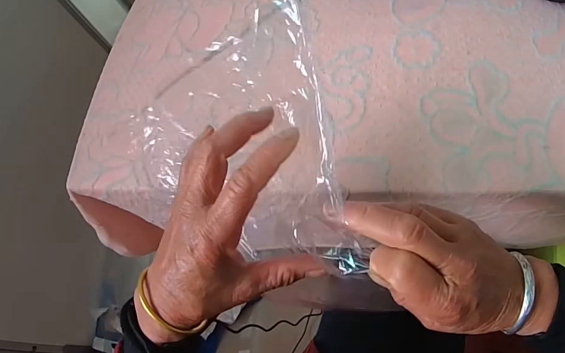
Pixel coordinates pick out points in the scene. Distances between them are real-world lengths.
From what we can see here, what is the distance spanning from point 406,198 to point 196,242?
0.210m

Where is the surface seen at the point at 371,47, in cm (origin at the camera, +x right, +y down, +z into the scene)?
(10.0, -14.9, 40.8)

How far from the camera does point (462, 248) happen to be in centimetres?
19.3

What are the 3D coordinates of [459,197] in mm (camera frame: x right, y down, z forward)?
(168, 20, 330)

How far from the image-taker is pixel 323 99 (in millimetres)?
399

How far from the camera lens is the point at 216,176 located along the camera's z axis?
0.228 metres

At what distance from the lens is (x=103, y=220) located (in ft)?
1.735

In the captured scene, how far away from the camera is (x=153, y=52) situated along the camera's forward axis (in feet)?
1.671

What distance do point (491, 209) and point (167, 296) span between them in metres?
0.322

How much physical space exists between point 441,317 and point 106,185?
0.412m

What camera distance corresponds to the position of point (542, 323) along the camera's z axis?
0.201 metres

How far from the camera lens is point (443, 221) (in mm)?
211

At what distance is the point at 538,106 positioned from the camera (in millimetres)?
322

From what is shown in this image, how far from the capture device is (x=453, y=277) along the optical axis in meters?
0.186

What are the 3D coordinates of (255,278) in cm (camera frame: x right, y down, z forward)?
(-1.9, 6.7, 24.3)

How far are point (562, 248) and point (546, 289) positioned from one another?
0.424 meters
